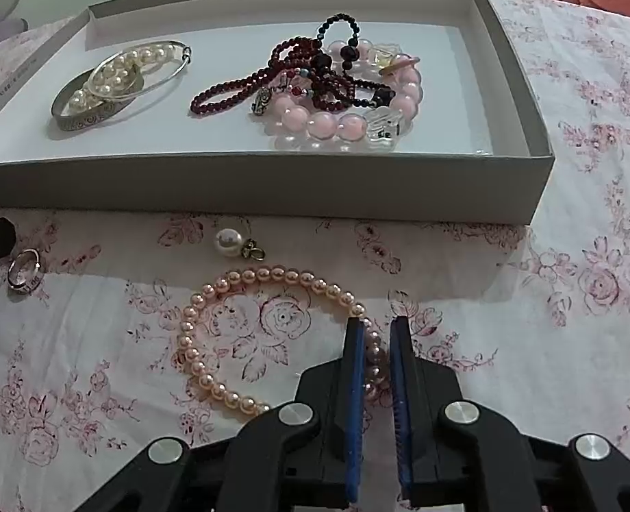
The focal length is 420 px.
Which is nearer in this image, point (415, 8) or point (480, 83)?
point (480, 83)

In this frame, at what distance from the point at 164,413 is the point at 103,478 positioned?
33 millimetres

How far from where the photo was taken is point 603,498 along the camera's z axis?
4.6cm

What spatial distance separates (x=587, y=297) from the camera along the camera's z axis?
0.414 ft

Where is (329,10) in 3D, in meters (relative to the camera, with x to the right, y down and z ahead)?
(0.006, -0.174, 0.266)

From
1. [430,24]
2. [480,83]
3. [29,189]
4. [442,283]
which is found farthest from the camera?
[430,24]

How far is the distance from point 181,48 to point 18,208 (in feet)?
0.500

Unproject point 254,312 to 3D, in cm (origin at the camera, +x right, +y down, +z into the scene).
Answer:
(-2.1, 1.9, 14.1)

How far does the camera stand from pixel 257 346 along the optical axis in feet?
0.439

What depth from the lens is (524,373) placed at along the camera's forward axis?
0.379 ft

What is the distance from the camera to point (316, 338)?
0.436ft

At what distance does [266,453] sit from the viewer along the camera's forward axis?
68mm

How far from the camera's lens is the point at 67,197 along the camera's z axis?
172 millimetres

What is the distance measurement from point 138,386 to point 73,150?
154 mm

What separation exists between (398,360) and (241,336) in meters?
0.058

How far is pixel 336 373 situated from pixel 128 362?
81 mm

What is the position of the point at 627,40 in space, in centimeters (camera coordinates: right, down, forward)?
(24.9, -17.5, 23.9)

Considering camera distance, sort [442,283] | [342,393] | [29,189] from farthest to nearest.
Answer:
1. [29,189]
2. [442,283]
3. [342,393]

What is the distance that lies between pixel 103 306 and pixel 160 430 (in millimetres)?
56

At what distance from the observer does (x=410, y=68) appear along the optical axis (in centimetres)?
19.4

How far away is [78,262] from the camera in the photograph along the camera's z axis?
0.163m

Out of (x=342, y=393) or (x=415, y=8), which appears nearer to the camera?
(x=342, y=393)

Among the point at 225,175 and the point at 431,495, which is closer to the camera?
the point at 431,495
